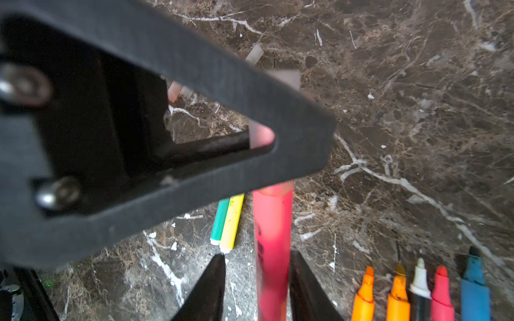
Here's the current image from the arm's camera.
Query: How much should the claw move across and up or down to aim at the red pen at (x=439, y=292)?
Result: 15.1 cm to the right, 7.0 cm down
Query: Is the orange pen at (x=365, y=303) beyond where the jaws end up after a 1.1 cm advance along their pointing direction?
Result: yes
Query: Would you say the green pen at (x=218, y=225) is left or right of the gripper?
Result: left
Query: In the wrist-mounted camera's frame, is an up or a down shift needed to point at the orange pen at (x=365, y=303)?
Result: down
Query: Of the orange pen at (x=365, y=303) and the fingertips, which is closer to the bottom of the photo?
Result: the orange pen at (x=365, y=303)
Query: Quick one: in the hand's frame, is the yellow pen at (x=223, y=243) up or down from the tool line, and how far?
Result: 8.2 cm down
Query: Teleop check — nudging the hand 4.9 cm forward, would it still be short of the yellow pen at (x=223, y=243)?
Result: yes
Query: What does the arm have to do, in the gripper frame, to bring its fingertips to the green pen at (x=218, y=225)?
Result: 4.5 cm to the left, 7.1 cm down, 9.4 cm forward
